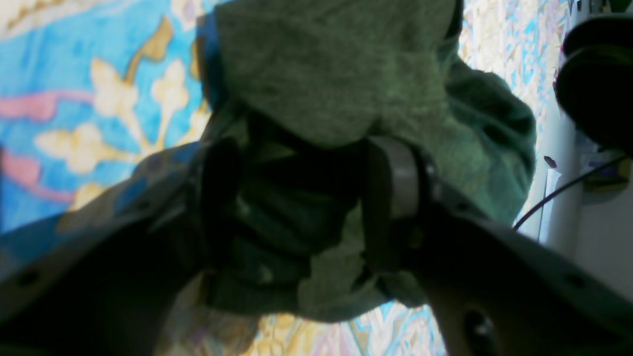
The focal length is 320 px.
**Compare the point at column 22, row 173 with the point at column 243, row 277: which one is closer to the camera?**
the point at column 22, row 173

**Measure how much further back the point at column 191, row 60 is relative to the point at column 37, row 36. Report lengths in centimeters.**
about 3 centimeters

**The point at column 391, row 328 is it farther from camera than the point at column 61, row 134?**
yes

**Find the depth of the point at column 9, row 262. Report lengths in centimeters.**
about 8 centimeters

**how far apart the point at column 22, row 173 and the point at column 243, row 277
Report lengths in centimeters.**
about 7 centimeters

